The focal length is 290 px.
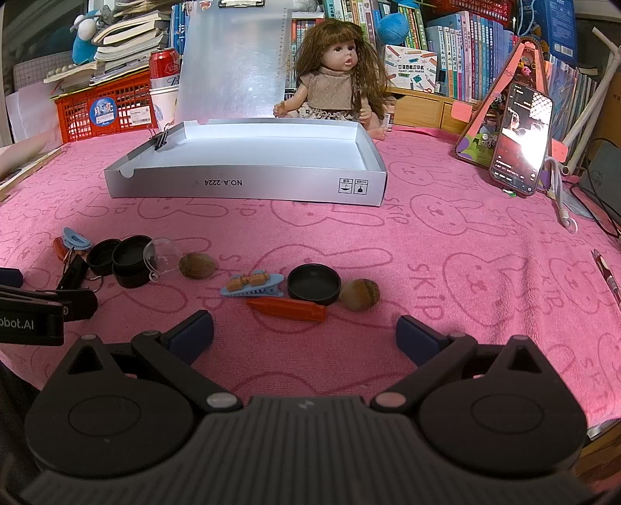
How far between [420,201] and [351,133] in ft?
0.671

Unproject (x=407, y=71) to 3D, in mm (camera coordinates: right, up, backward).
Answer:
(213, 371, -503)

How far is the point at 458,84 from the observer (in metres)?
0.505

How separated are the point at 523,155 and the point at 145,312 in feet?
1.531

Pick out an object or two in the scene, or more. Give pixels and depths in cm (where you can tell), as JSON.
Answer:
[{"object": "clear plastic dome", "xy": [162, 258]}, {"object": "silver cardboard tray", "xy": [248, 183], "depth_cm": 25.9}]

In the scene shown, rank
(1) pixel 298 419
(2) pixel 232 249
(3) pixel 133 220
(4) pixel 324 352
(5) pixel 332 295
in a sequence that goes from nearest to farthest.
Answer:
(1) pixel 298 419, (4) pixel 324 352, (5) pixel 332 295, (2) pixel 232 249, (3) pixel 133 220

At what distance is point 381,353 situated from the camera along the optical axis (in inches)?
5.69

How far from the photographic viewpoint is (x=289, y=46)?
18.90 inches

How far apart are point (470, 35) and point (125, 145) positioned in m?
0.776

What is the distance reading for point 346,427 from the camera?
0.048m

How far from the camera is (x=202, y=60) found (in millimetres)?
475

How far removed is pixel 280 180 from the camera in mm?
256

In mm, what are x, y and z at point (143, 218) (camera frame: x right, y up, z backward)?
(-154, 28, -241)

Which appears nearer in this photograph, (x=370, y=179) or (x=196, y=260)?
(x=196, y=260)

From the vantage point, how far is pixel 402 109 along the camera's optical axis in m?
0.544

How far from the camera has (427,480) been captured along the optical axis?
1.28 inches

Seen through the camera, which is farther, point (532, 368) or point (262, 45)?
point (262, 45)

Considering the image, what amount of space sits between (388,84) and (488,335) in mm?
537
